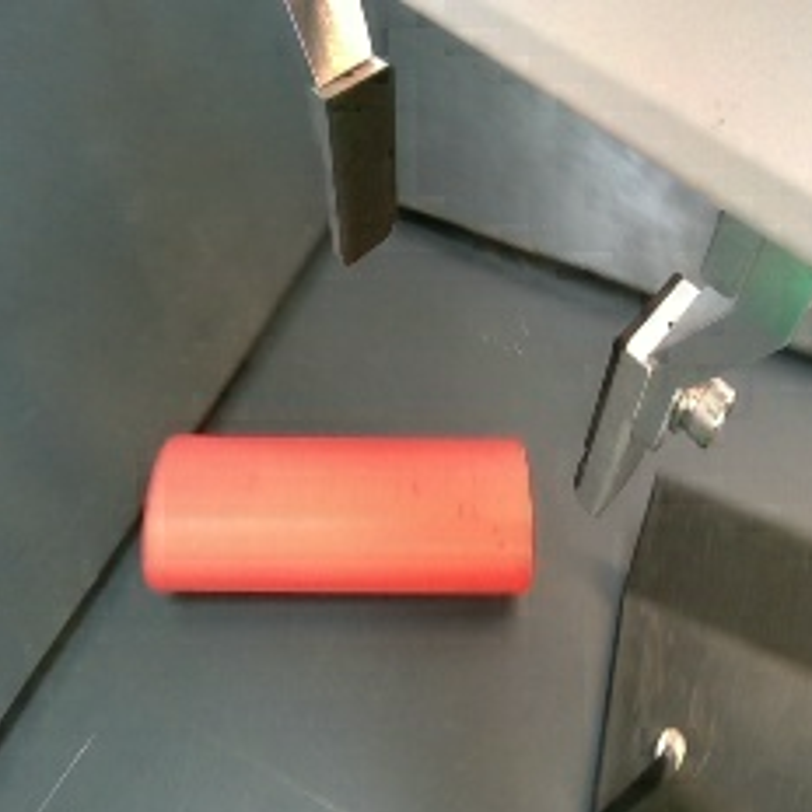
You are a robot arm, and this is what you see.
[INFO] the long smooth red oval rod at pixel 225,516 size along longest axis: 14.9 cm
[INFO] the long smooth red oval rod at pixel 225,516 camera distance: 21.1 cm
